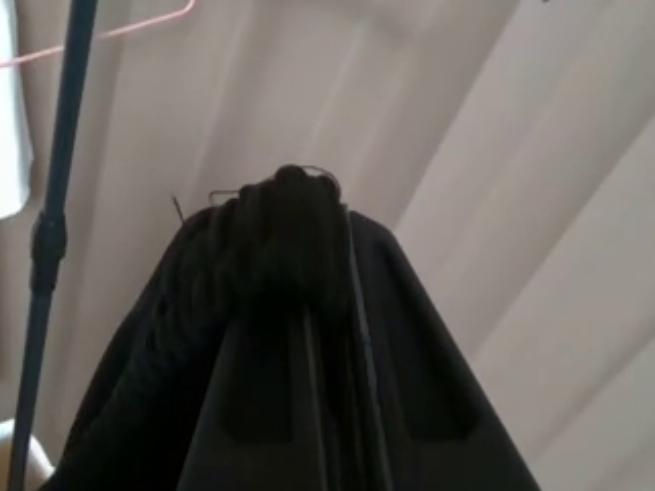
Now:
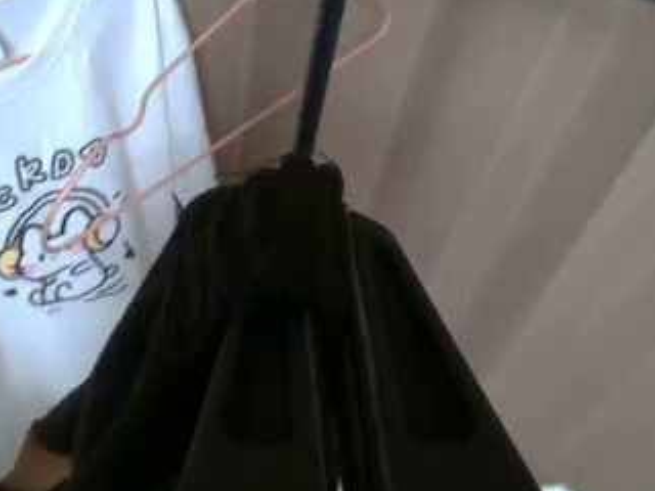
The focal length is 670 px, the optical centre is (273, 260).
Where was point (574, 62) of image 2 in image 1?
[380, 75]
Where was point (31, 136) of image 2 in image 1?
out of view
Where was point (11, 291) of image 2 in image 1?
out of view
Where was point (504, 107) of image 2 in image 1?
[316, 118]
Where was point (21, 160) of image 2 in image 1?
out of view
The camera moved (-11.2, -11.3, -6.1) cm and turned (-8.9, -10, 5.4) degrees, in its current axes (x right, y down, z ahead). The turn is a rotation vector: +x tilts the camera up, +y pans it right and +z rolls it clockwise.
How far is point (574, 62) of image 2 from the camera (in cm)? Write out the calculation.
In image 1: (380, 75)
Lens distortion: small
Without the rotation = (380, 75) rotated by (8.9, 10, -5.4) degrees = (490, -71)
Parallax in y = -71 − 62 = -133 px
Pixels from centre = -71 − 260 = -331 px
Depth = (focal length × move down − pixels from centre × move ahead) ÷ parallax = (670 × (-11.3) − (-331) × (-6.1)) ÷ (-133) = (-7571 − 2019.1) ÷ (-133) = -9590.1 ÷ (-133) = 72.1 cm
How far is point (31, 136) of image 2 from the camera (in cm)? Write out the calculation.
In image 1: out of view, so can't triangulate
Depth by eye ≈ 67.7 cm
